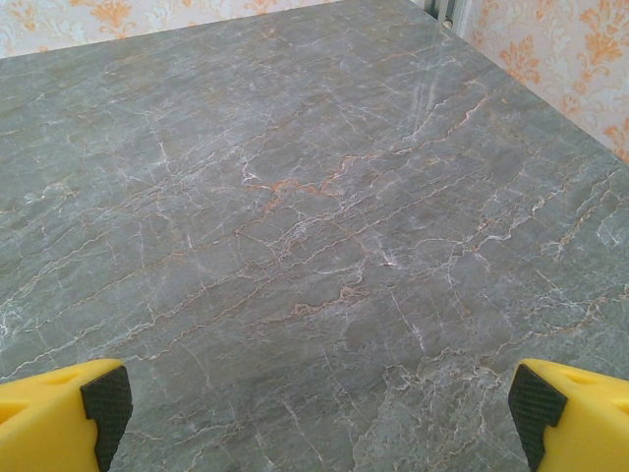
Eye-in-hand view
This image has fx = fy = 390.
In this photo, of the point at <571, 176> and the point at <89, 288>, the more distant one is the point at <571, 176>.
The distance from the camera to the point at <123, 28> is 0.37 m.
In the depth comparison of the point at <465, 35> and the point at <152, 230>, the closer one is the point at <152, 230>.
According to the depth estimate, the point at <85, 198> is 0.23 m from the camera.
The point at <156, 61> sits 0.34 m from the camera.
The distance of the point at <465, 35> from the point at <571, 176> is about 0.27 m.
